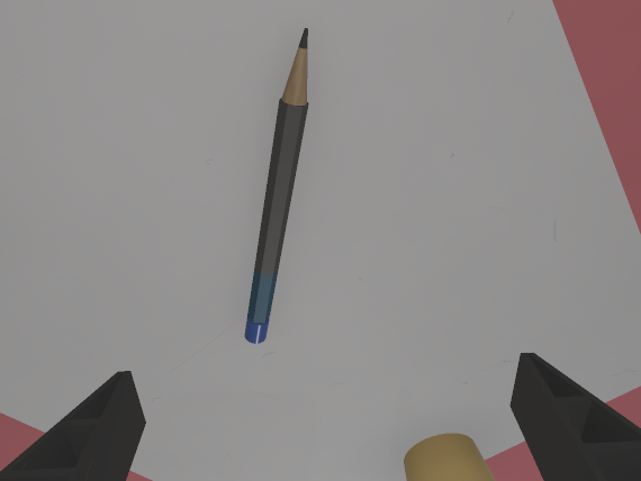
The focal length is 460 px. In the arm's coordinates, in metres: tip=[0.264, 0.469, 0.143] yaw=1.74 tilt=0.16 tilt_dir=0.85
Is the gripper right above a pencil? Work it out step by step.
Pencil: pixel (278, 193)
Spot straight below the gripper: (298, 209)
Gap right in the picture ≈ -0.007 m
Gap up in the picture ≈ 0.013 m
Picture right, in the arm's axes = (cos(yaw), sin(yaw)) = (cos(1.74), sin(1.74)) = (-0.168, 0.986)
Picture up, in the arm's axes = (-sin(yaw), cos(yaw)) = (-0.986, -0.168)
Move = gap right × picture right + gap up × picture up = -0.007 × (-0.168, 0.986) + 0.013 × (-0.986, -0.168) = (-0.012, -0.009) m
New position = tip + move = (0.264, 0.469) + (-0.012, -0.009) = (0.252, 0.460) m
Length of the move = √((-0.012)² + (-0.009)²) = 0.015 m
Lined up (within 0.02 m)? 0.015 < 0.02, so yes
